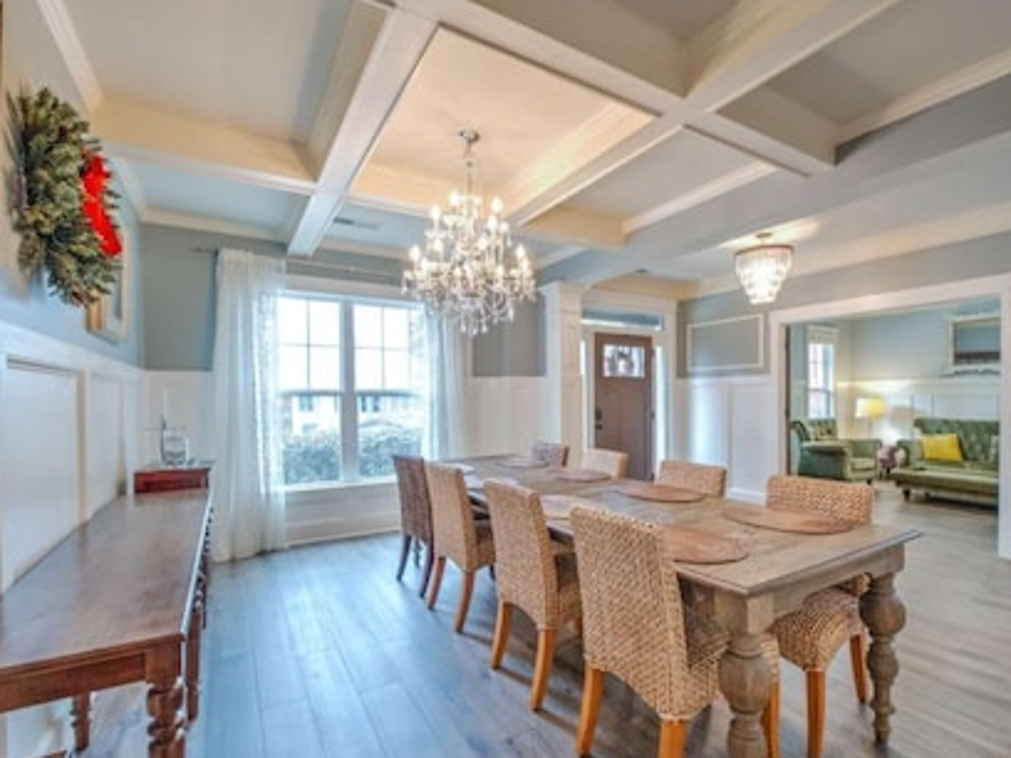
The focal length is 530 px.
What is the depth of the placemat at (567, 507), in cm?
250.0
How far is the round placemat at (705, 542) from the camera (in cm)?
169.6
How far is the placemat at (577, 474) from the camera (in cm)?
327.7
